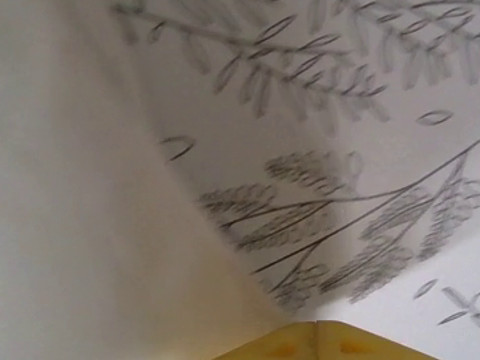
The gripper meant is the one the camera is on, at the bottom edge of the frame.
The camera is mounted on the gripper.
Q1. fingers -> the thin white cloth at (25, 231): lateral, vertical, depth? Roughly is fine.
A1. 5 cm left, then 2 cm up, then 0 cm forward

